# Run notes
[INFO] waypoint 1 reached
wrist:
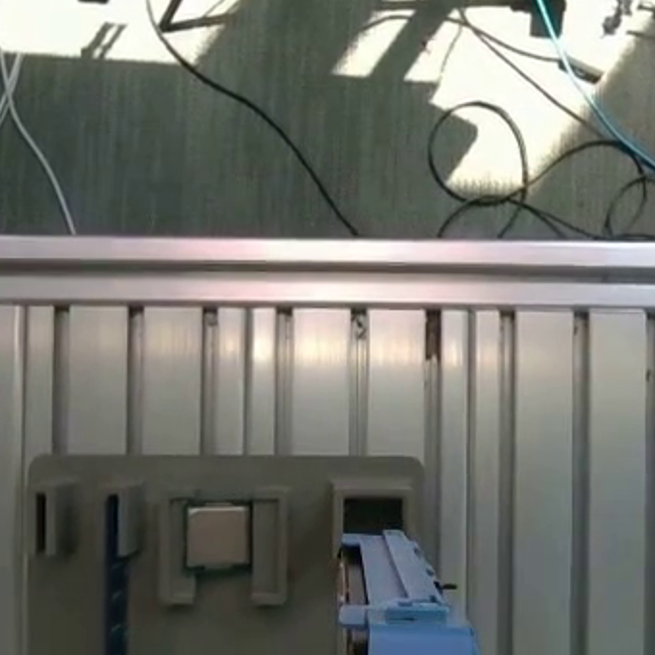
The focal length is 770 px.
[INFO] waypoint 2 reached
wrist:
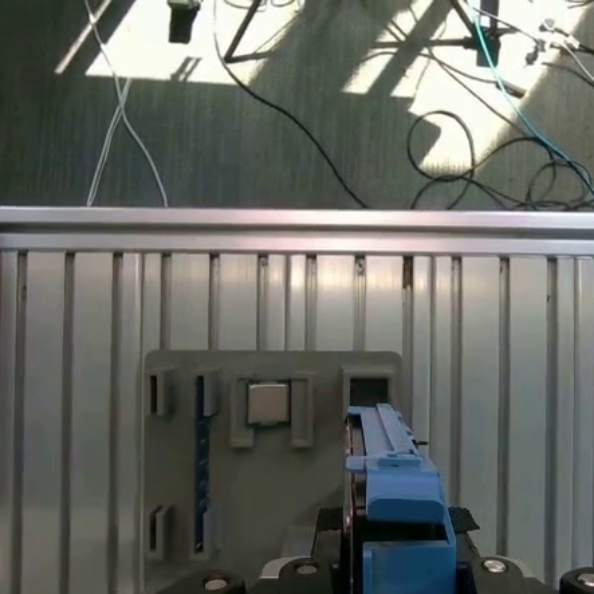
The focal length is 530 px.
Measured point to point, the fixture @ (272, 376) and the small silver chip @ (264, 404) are 2.3 centimeters apart.
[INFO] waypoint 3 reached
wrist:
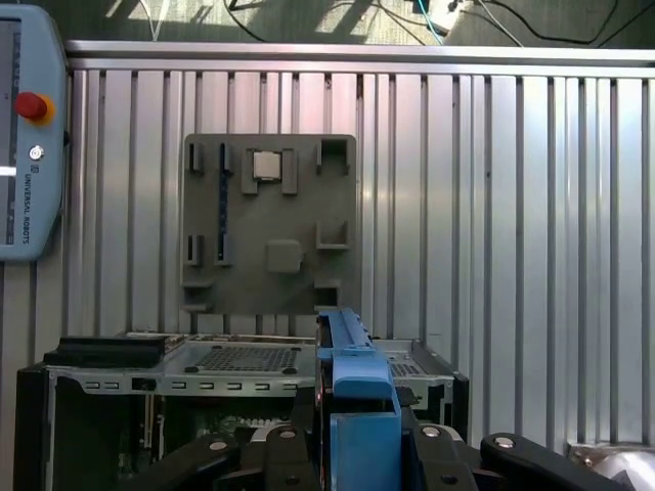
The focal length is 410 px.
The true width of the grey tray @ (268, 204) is 21.2 centimeters.
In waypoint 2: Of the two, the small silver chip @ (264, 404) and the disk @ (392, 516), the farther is the small silver chip.
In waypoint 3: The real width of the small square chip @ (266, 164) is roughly 3.1 centimeters.
